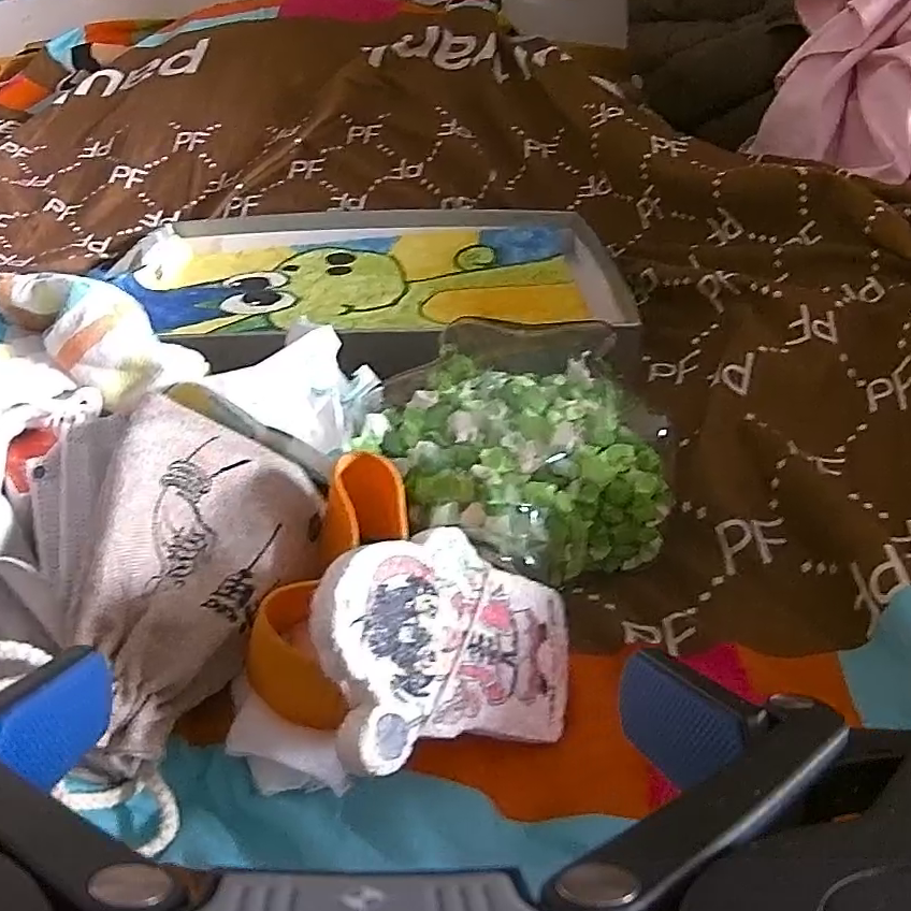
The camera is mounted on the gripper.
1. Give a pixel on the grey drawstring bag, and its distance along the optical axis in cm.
(163, 533), 28 cm
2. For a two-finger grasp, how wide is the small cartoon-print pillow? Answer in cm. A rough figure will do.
Approx. 6 cm.
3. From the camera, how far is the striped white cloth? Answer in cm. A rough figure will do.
Approx. 32 cm.
